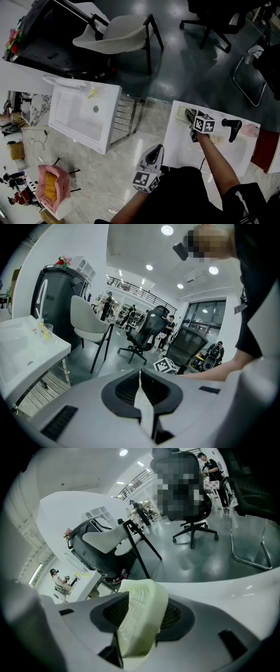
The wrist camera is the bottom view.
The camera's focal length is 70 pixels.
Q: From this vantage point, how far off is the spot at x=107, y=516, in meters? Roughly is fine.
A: 2.11 m
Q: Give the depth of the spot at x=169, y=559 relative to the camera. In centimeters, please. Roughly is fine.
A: 83 cm
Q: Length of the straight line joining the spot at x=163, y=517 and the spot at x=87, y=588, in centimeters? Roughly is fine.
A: 392 cm
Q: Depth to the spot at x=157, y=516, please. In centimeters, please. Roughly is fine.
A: 427 cm
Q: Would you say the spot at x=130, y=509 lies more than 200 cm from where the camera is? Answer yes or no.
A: yes
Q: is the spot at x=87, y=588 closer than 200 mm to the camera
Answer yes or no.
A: no
